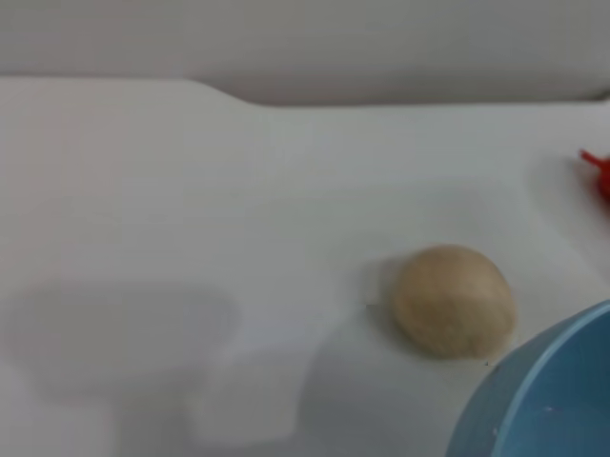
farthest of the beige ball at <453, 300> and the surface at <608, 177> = the surface at <608, 177>
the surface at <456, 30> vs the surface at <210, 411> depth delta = 13.3 centimeters
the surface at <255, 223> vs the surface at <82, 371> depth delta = 6.8 centimeters
